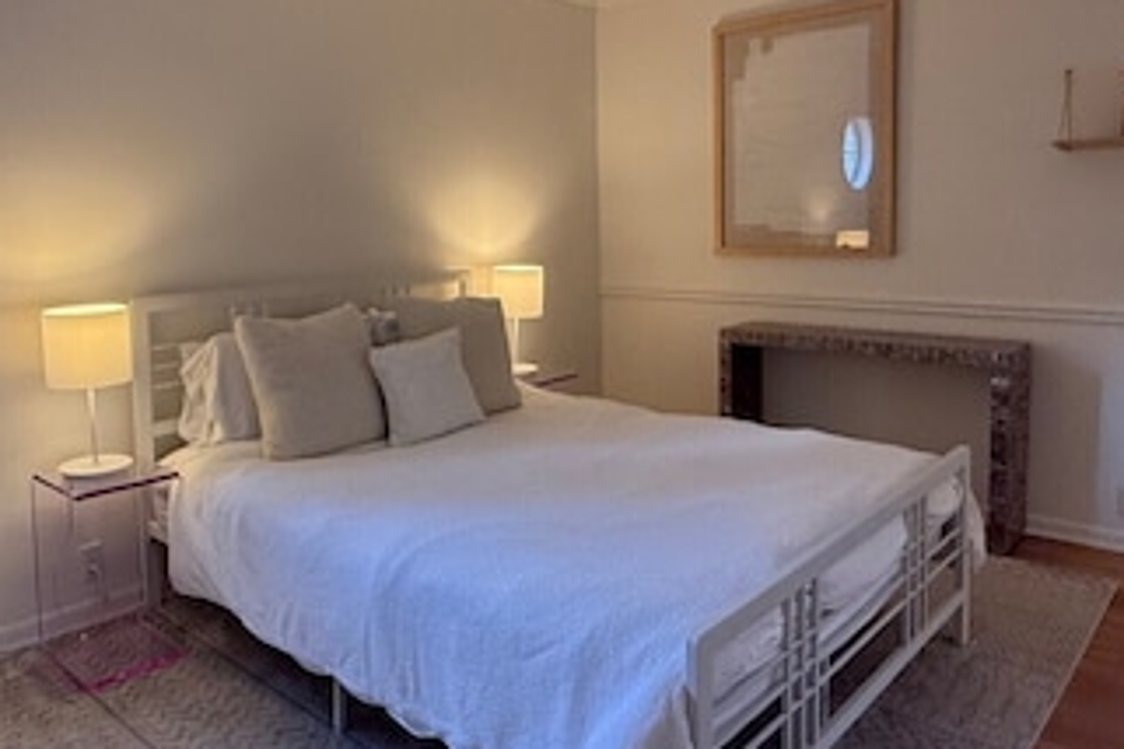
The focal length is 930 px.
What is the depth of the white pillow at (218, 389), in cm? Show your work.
Edges: (218, 333), (218, 444)
True size ≈ 38.1 cm
Size in pixels = 444 - 333 = 111 px
Distance from the camera = focal length * true size / size in pixels = 930 * 38.1 / 111 = 319.2 cm
